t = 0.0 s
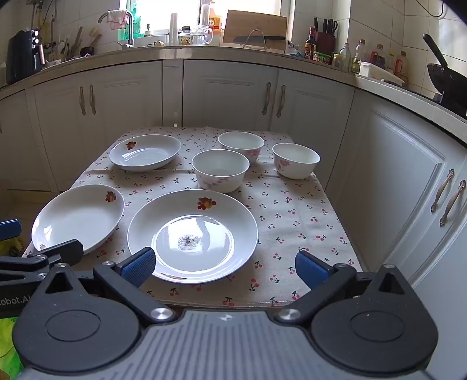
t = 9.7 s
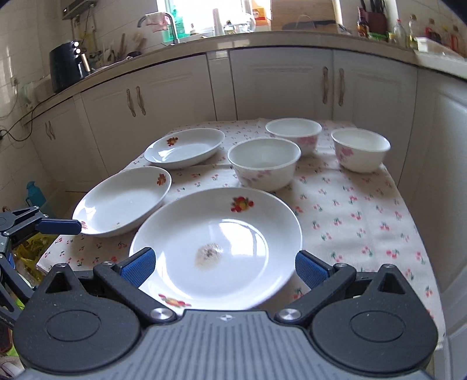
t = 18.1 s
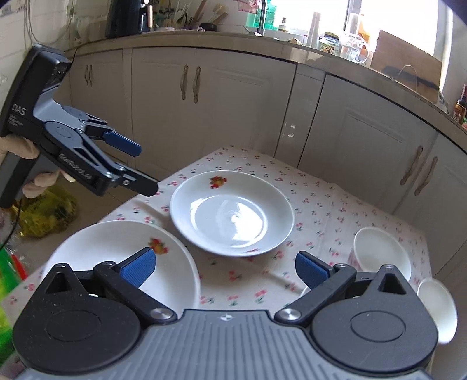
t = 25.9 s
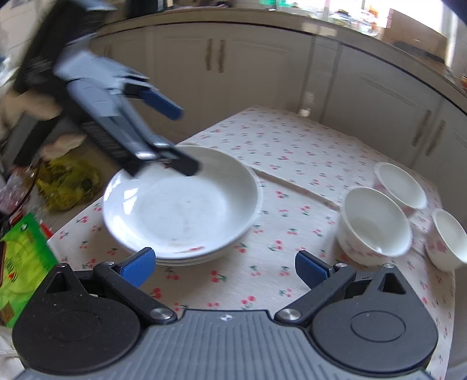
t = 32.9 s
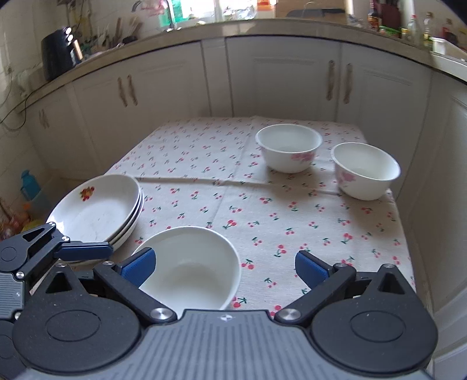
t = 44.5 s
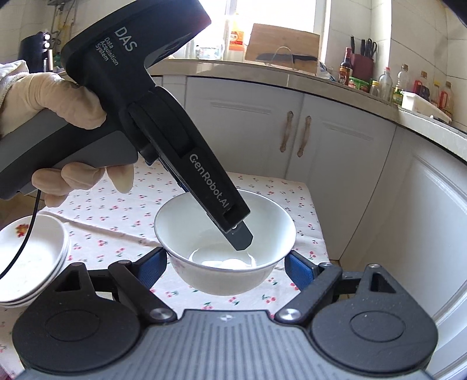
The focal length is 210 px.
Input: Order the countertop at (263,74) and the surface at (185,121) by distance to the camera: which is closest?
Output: The surface at (185,121).
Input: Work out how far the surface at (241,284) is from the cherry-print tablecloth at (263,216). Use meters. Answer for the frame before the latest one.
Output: 0.103 meters.
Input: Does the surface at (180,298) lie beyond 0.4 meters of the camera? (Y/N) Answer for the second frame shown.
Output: N.
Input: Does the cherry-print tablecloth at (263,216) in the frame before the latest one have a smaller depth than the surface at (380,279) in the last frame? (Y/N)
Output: N.
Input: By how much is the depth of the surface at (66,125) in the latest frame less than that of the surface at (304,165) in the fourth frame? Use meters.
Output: 0.272 meters.
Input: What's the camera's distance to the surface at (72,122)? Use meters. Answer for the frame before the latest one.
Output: 0.994 meters.
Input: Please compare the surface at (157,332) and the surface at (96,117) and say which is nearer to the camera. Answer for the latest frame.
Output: The surface at (157,332).
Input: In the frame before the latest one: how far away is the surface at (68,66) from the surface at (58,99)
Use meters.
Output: 0.207 meters.
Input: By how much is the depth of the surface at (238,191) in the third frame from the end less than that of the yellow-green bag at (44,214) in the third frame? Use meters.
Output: 0.542 meters.
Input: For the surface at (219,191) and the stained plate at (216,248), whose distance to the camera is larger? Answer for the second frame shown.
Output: The surface at (219,191).
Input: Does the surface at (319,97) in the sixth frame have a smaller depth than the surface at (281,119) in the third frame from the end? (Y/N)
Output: N.
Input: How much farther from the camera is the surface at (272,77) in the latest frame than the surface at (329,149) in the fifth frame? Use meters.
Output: 0.153 meters.
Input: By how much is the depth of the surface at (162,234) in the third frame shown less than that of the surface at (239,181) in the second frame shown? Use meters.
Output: 0.088 meters.
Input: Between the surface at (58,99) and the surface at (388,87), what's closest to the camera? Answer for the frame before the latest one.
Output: The surface at (388,87).
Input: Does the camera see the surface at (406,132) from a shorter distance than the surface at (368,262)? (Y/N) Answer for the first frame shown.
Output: Y.
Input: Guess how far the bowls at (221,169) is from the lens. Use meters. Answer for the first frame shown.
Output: 0.460 meters.
